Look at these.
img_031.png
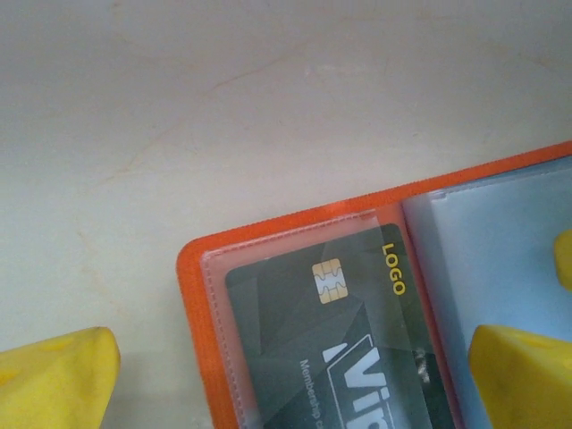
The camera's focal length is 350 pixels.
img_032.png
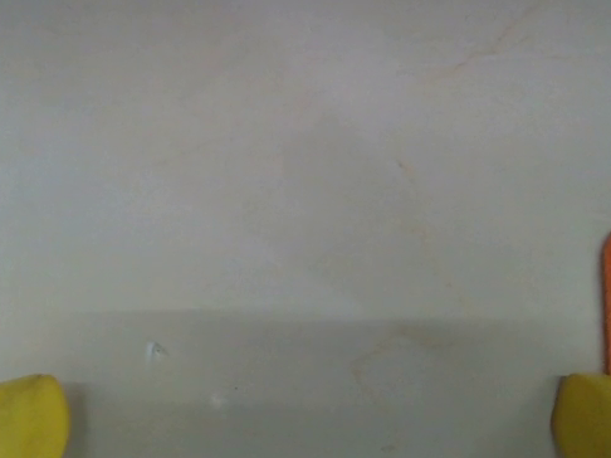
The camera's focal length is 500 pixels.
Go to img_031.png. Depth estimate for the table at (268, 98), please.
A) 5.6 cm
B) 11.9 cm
B)
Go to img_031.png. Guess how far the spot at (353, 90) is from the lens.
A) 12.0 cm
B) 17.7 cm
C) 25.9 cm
A)
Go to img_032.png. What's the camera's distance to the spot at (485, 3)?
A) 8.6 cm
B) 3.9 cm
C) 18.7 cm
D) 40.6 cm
A)
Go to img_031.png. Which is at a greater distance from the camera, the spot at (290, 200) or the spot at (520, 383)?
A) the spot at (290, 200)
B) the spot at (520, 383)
A)
